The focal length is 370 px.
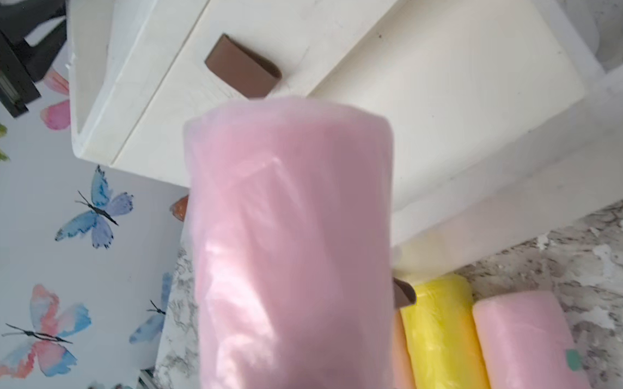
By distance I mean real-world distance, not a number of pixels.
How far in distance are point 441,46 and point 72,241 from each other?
2.162ft

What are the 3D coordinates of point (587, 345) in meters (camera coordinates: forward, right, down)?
(0.227, 0.165, 0.085)

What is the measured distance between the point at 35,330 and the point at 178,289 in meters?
0.237

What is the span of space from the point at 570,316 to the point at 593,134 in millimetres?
164

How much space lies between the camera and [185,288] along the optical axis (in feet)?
2.054

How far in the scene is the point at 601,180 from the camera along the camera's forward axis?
0.147 m

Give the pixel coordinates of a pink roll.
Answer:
(292, 247)

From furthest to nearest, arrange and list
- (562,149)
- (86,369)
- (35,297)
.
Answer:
(86,369), (35,297), (562,149)

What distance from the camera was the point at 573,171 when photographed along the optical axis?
0.134m

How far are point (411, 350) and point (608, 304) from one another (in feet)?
0.390

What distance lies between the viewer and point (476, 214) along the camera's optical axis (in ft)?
0.489

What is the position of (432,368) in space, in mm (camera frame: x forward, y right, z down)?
(247, 80, 109)

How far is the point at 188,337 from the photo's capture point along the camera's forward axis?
1.912 feet

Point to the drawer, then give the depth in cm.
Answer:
(445, 79), 24.7 cm

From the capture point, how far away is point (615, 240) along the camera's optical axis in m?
0.229

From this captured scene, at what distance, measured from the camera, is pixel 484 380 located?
0.766 feet

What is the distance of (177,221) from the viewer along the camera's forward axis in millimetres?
747

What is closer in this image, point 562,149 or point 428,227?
point 562,149

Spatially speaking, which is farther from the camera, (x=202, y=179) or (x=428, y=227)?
(x=428, y=227)
